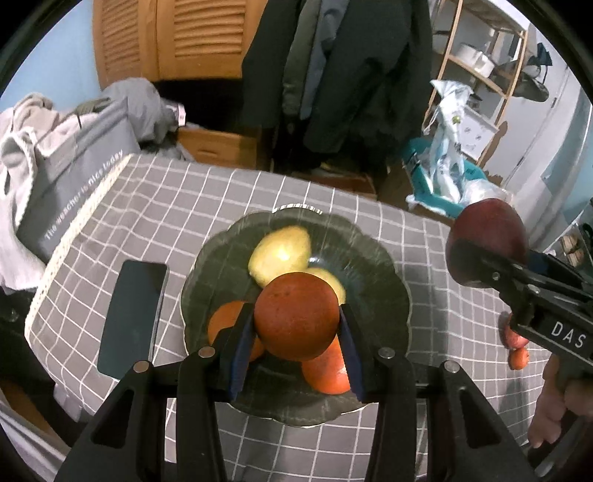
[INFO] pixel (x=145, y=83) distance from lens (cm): 43
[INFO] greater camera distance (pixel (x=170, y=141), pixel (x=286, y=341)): pixel (x=170, y=141)
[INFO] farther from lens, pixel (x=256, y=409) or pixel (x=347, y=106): pixel (x=347, y=106)
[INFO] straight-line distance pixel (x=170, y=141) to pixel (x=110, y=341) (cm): 73
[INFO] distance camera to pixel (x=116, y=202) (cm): 29
